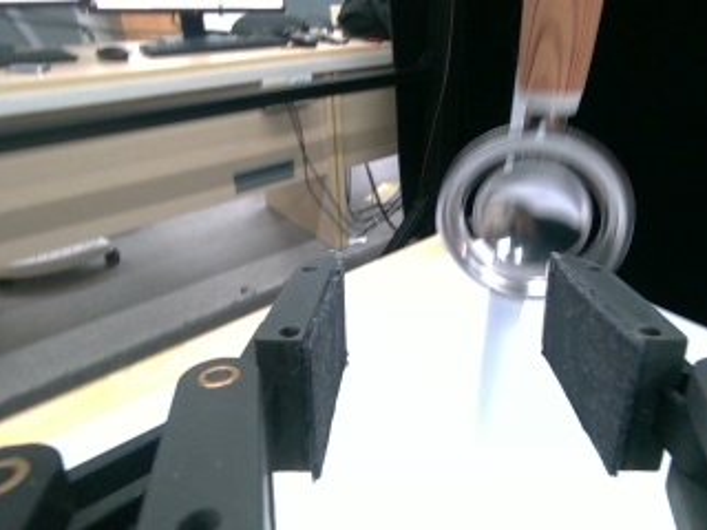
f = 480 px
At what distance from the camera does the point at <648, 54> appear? 99.4 centimetres
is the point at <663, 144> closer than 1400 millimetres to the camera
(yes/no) yes
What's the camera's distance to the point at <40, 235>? 130.2 centimetres
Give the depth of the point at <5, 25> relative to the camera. 162.9 centimetres
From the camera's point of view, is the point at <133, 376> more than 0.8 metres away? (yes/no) no
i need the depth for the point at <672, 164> 102.6 centimetres
